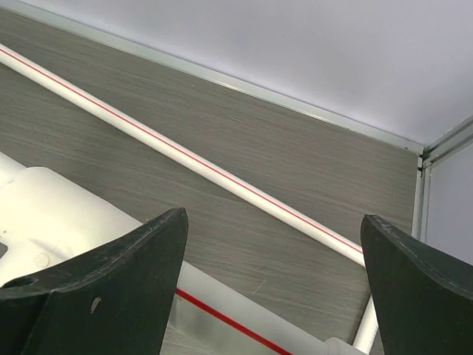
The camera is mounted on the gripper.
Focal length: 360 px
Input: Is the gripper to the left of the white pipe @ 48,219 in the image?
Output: no
